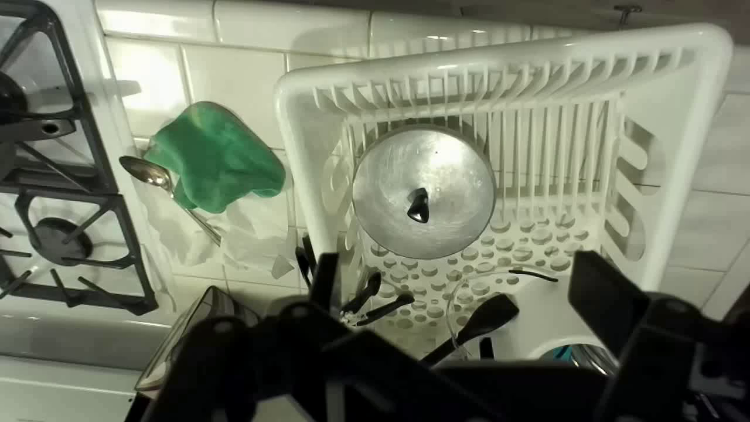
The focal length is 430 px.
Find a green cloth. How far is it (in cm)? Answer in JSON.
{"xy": [207, 147], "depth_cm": 50.5}
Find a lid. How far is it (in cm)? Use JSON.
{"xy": [423, 194], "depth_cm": 45.3}
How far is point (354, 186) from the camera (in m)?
0.469
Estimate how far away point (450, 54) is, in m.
0.324
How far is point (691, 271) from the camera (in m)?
0.558
